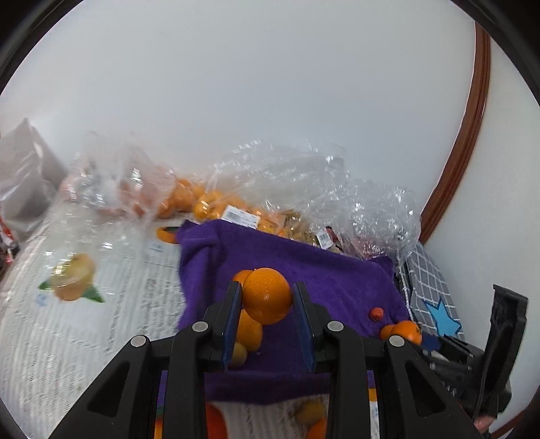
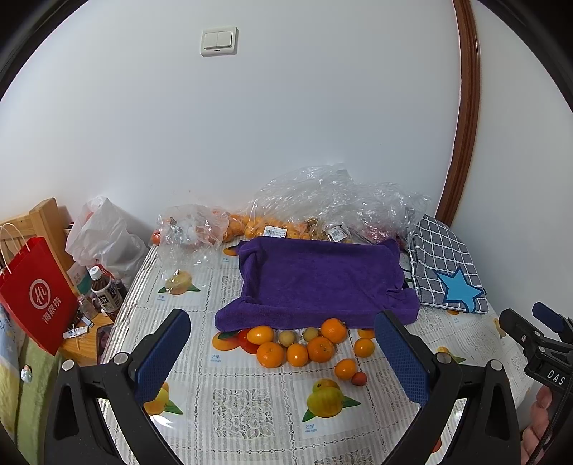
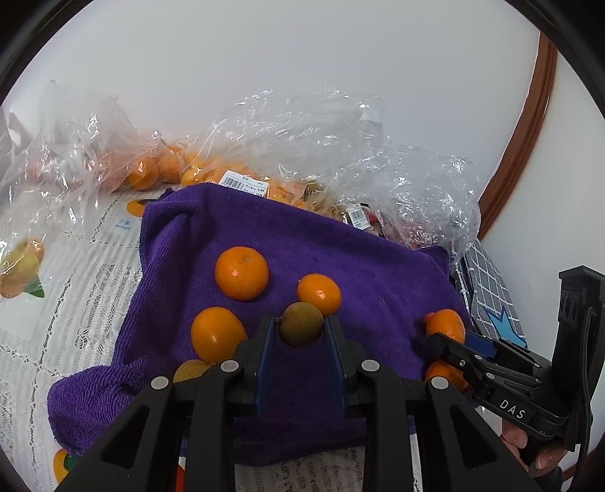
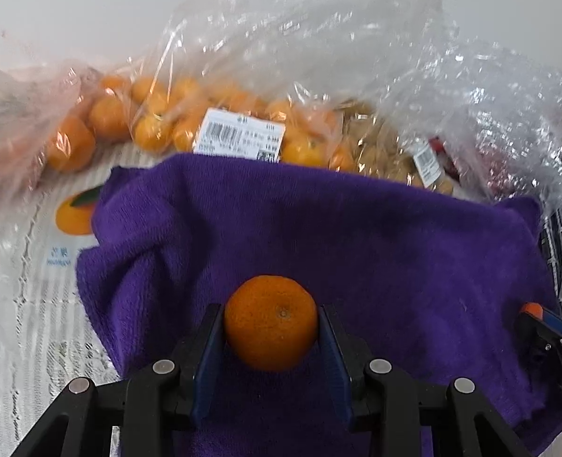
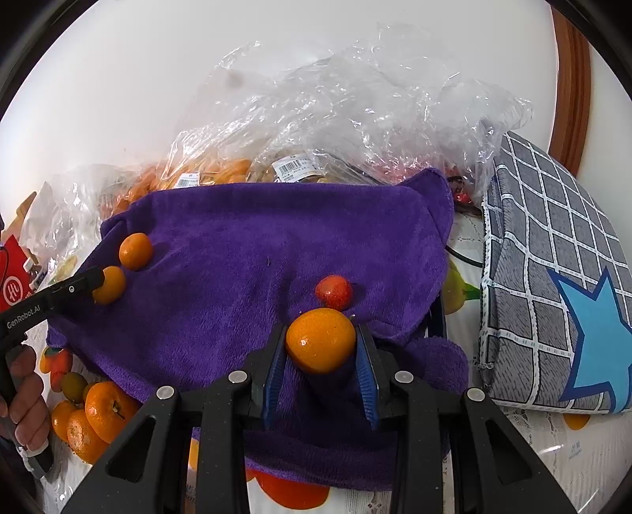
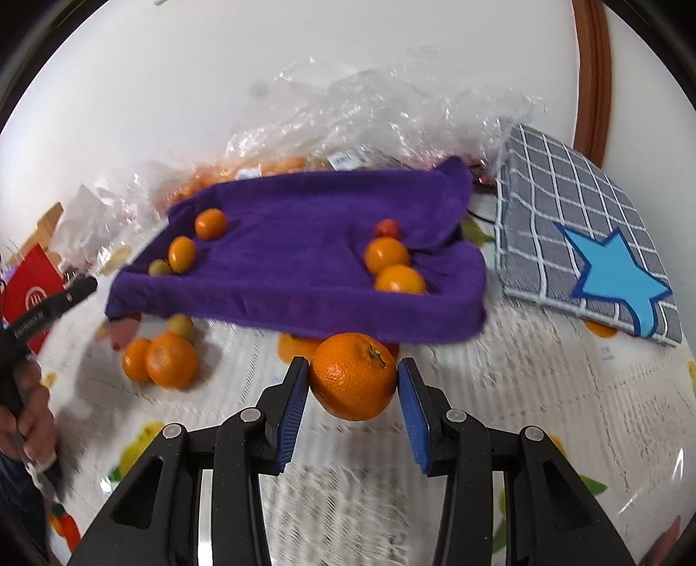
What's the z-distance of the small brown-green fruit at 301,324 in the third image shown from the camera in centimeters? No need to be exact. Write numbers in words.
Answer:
eleven centimetres
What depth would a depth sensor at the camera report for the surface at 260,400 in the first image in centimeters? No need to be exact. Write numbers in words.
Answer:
fourteen centimetres
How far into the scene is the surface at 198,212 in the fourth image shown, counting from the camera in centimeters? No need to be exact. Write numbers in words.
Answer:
fifteen centimetres
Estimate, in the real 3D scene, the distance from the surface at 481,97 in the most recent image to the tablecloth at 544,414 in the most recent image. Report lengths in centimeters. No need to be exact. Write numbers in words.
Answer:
thirty-three centimetres
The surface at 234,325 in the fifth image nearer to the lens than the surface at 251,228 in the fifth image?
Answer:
yes
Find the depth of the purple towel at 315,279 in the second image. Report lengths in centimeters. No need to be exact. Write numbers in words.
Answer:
forty-five centimetres
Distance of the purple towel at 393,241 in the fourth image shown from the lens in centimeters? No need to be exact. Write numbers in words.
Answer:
nineteen centimetres
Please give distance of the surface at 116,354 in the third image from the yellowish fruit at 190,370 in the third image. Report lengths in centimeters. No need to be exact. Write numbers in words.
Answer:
four centimetres
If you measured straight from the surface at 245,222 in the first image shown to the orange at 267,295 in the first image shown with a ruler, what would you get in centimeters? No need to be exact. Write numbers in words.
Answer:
twenty-two centimetres
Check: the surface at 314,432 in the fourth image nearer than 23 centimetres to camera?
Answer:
yes
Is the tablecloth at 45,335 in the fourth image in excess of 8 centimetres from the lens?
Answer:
yes
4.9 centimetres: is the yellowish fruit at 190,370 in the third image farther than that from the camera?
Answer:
yes
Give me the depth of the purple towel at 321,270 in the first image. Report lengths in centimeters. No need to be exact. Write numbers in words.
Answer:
thirty-three centimetres
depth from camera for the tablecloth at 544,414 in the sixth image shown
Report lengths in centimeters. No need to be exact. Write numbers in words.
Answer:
twelve centimetres
